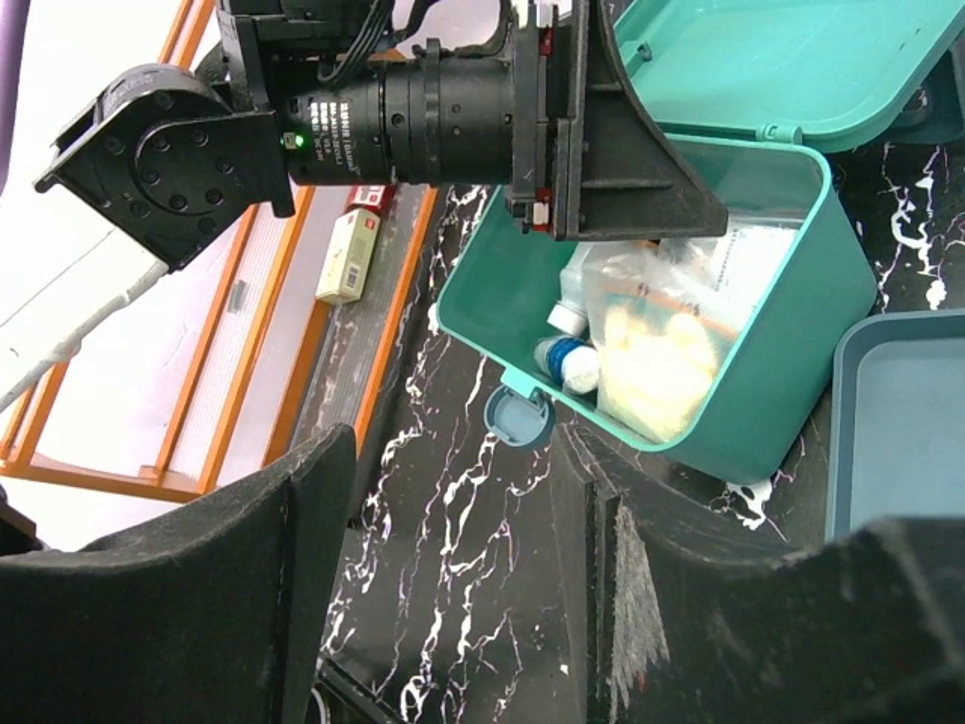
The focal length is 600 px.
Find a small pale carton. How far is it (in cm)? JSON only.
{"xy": [349, 254], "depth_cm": 71.8}
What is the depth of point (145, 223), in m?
0.23
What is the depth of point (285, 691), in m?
0.09
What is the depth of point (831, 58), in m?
0.32
